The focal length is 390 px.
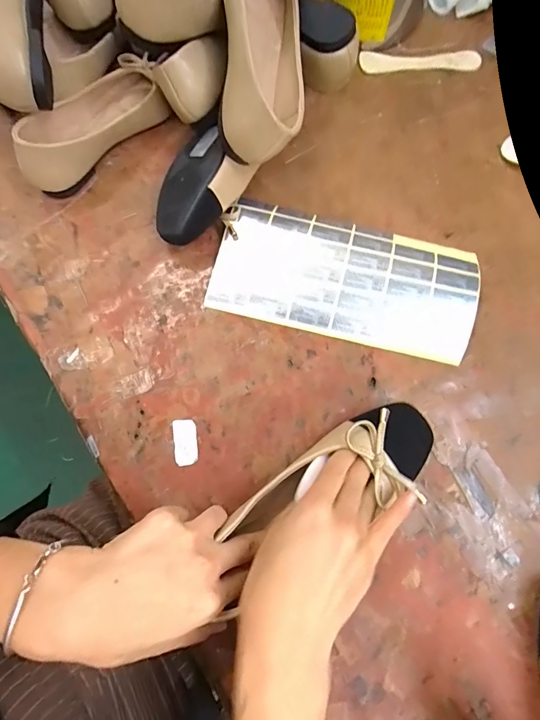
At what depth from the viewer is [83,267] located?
1.313 ft

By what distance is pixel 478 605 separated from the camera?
310 millimetres

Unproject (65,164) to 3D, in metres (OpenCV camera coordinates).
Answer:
(-0.213, -0.204, 0.403)

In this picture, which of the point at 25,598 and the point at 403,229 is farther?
the point at 403,229

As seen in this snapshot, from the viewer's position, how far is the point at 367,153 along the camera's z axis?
434 mm

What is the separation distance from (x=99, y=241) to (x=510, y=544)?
480mm

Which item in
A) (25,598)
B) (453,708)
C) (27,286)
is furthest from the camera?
(27,286)

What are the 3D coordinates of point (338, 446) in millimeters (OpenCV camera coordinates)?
(54, 69, 306)

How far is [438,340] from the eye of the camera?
1.195 ft

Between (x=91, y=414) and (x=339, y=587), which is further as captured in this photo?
(x=91, y=414)

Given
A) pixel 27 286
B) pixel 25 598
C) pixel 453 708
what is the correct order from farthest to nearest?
pixel 27 286, pixel 453 708, pixel 25 598

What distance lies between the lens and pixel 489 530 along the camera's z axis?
0.33 meters

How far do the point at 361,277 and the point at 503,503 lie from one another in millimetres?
235

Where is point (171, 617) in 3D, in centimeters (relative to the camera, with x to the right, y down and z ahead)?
(-5.9, 15.5, 23.3)

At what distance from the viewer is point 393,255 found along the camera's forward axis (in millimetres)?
379

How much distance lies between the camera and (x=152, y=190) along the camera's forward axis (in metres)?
0.43

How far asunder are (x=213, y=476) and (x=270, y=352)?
12.6cm

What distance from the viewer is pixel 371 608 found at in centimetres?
31.3

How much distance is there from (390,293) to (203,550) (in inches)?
10.72

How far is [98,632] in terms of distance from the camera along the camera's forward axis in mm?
219

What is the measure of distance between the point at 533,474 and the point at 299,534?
0.23 metres

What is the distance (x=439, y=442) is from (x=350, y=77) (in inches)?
17.13
